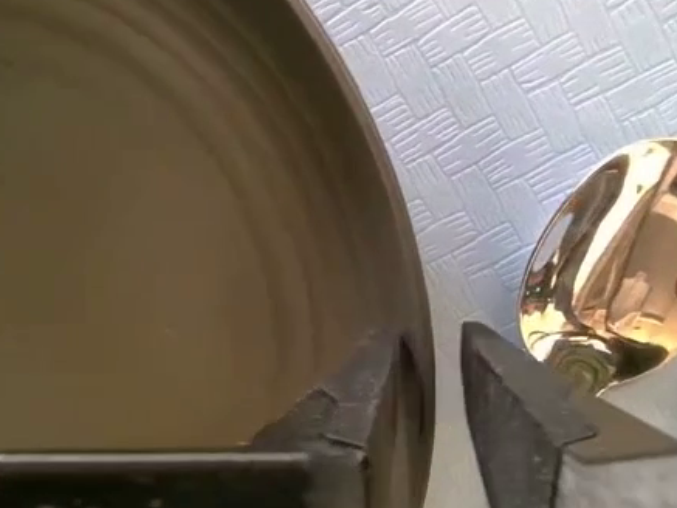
Query: Say the depth of the tray at <113, 225>. In cm, please.
Result: 13.5
Query: Report the point-to-point distance between the point at <222, 164> and the tray at <113, 225>. In cm, please.
Result: 3.4
Query: Give the depth of the point at <25, 31> relative to the camera. In cm, please.
Result: 13.1
Query: Tell me the distance from the viewpoint to the point at <222, 164>. In cm, please.
Result: 12.6
Query: Measure the straight-line distance from the point at <301, 144> to the point at <645, 135>. In cm, please.
Result: 8.1
Query: Estimate depth: the point at <645, 135>. In cm, please.
Result: 11.2
Query: For this image, determine the depth of the point at <538, 183>. In cm, please.
Result: 11.9
